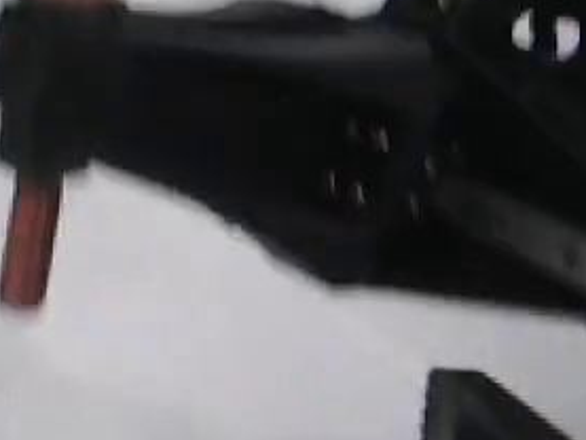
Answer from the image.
point (328, 307) z distance from camera: 78.4 centimeters
line length point (557, 191) to point (140, 284): 46.3 centimeters
point (75, 210)–point (328, 307) distance: 21.0 centimeters
point (7, 208) camera range: 63.6 centimeters
deeper object, point (20, 352) vs point (75, 210): point (75, 210)
